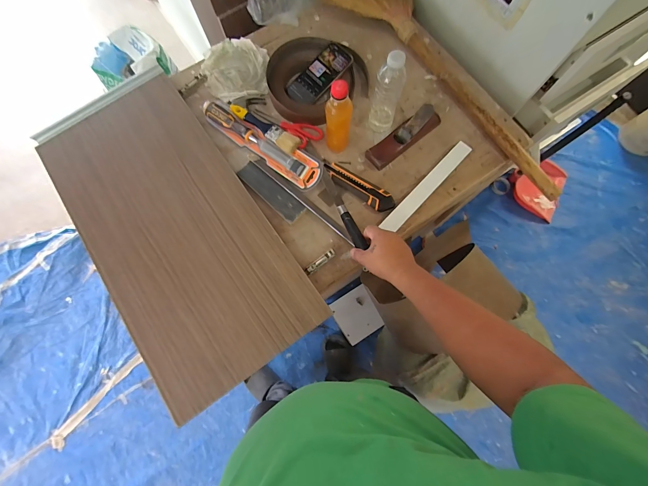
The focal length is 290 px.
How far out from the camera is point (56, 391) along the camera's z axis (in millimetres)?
1249

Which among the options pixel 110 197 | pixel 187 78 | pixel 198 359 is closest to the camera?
pixel 198 359

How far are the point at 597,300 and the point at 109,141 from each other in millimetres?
1824

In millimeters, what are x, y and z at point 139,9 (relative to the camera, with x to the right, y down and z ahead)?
(-1046, -1321, 1667)

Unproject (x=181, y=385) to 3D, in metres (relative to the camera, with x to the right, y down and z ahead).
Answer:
(-0.266, 0.267, 0.548)

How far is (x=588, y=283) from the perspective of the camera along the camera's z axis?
1.270 metres

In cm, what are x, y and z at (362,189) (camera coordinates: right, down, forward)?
(8.3, -11.5, 63.6)

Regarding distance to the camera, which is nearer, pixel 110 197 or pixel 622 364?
pixel 110 197

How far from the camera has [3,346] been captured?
1.283m

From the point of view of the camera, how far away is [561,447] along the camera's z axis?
0.727 ft

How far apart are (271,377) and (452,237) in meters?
1.007

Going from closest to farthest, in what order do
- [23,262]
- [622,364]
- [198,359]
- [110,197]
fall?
[198,359]
[110,197]
[622,364]
[23,262]

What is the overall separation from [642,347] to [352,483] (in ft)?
5.451

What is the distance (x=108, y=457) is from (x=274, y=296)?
1254 mm

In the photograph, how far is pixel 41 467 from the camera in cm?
120.9

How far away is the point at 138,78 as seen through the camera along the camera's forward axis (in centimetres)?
72.5

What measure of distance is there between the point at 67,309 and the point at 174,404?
1.204 meters

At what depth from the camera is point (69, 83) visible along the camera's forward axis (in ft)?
5.671

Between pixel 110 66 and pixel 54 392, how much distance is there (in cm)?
137.1

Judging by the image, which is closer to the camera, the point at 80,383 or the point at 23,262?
the point at 80,383

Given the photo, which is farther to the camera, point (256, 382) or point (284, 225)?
point (256, 382)

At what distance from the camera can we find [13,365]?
4.207 feet

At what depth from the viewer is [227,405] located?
1232mm
